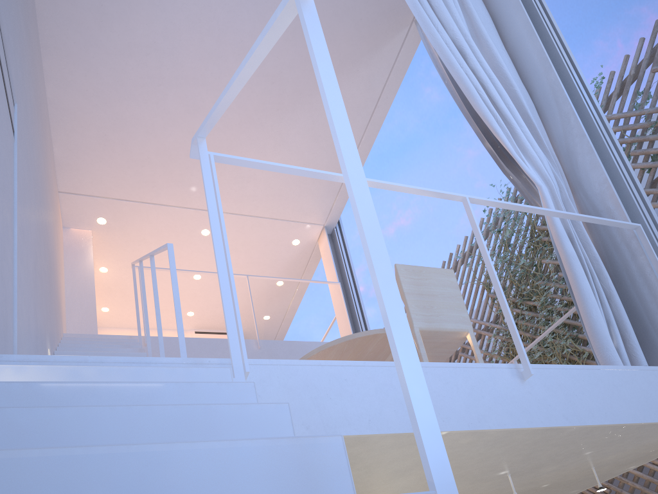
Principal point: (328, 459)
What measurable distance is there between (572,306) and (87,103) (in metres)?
3.31

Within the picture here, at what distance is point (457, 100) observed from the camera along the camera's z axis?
7.84 ft

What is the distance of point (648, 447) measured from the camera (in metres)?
1.56

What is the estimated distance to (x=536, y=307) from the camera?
4.23 m

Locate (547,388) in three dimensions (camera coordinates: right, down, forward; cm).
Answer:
(51, -17, 124)

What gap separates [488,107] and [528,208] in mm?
678

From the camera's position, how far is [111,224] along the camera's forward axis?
349 cm

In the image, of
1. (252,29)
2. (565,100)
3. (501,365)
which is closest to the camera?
(501,365)

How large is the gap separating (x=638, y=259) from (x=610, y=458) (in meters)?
0.63

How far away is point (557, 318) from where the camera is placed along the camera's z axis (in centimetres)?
386

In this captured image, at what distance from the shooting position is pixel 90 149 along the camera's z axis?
118 inches

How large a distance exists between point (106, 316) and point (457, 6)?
327cm

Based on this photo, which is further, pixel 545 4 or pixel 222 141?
pixel 222 141

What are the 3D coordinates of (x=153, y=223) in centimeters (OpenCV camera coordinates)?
(-117, -158, 355)

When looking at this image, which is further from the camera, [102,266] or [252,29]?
[102,266]

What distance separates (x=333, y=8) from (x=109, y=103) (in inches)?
48.7

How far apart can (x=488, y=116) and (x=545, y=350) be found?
2.50 meters

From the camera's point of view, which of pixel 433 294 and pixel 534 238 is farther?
pixel 534 238

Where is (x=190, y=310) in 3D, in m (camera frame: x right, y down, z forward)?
(-1.17, -1.26, 4.45)

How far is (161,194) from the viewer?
11.0ft

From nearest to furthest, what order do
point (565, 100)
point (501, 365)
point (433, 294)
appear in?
point (501, 365) < point (433, 294) < point (565, 100)

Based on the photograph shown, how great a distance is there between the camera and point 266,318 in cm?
476

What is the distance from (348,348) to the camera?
5.40 ft
